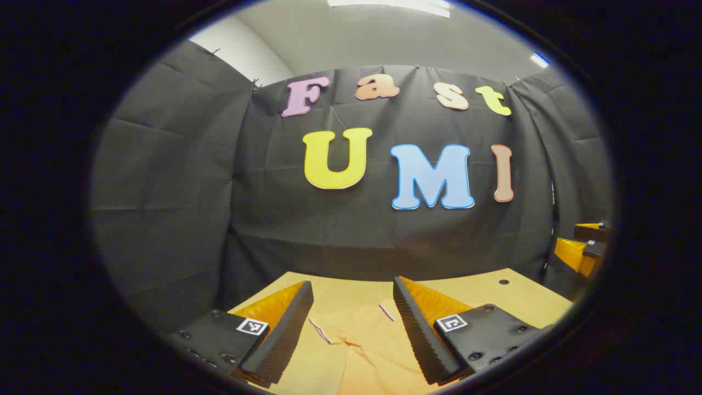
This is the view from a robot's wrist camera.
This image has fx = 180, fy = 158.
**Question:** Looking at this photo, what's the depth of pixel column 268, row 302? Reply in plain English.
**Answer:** 89 millimeters.

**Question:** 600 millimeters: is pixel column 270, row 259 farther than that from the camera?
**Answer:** yes

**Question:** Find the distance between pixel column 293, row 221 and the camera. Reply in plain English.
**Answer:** Maybe 780 millimeters.

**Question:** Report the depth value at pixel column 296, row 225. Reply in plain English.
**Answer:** That's 774 millimeters.

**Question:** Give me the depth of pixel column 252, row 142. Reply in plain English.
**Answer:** Its depth is about 852 millimeters.

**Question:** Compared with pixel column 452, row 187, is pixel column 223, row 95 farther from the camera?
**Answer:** yes

